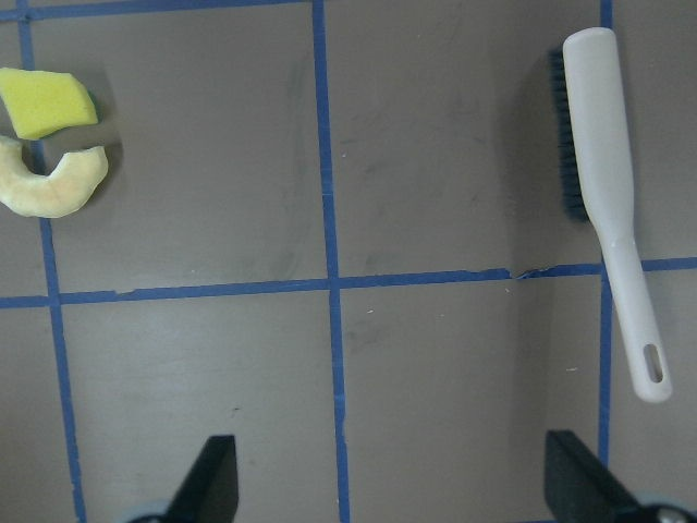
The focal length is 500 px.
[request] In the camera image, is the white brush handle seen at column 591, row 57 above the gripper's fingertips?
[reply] Yes.
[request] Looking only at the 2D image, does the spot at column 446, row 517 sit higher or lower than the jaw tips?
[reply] The spot at column 446, row 517 is lower in the 2D image.
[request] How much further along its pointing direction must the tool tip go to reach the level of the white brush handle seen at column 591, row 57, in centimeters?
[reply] The white brush handle seen at column 591, row 57 is 22.3 centimeters ahead.
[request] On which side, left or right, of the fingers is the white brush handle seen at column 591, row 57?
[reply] For the white brush handle seen at column 591, row 57, it's right.
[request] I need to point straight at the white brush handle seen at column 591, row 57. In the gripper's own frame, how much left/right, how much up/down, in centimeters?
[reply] To center the white brush handle seen at column 591, row 57 on the tool axis, the gripper moves 16.3 centimeters right and 18.8 centimeters up.
